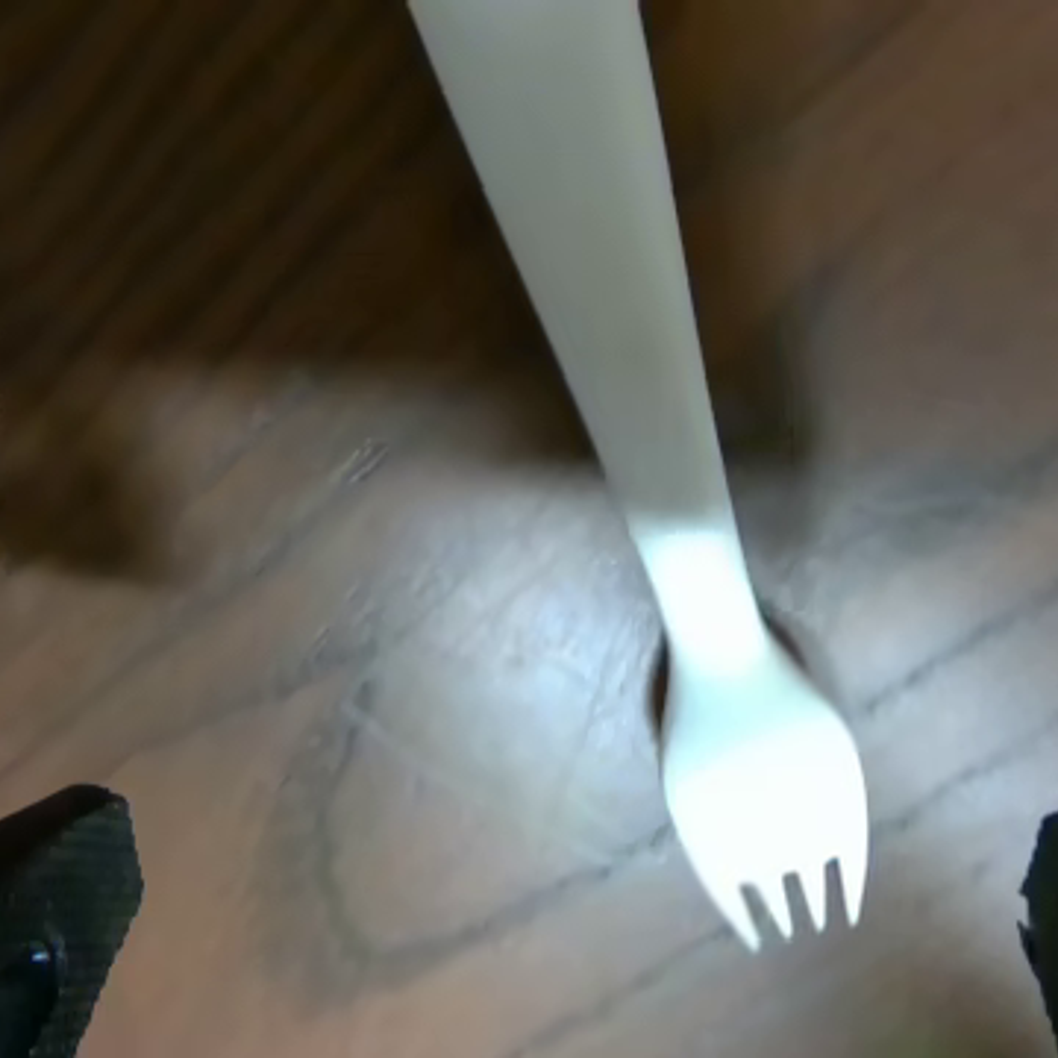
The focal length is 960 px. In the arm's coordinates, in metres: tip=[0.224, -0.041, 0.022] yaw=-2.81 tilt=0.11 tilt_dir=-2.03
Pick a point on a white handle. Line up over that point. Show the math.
White handle: at (539, 60)
Where the gripper would land: (551, 687)
Offset right in the image ~ -0.001 m
Offset up in the image ~ 0.077 m
Image right, in the arm's axes = (cos(yaw), sin(yaw)) = (cos(-2.81), sin(-2.81)) = (-0.946, -0.326)
Image up, in the arm's axes = (-sin(yaw), cos(yaw)) = (0.326, -0.946)
Move = offset right * image right + offset up * image up = -0.001 * (-0.946, -0.326) + 0.077 * (0.326, -0.946) = (0.026, -0.073) m
New position = tip + move = (0.224, -0.041) + (0.026, -0.073) = (0.250, -0.114) m
Length of the move = sqrt(0.026**2 + (-0.073)**2) = 0.077 m
Lined up before the move (within 0.02 m)? 0.077 >= 0.02, so no
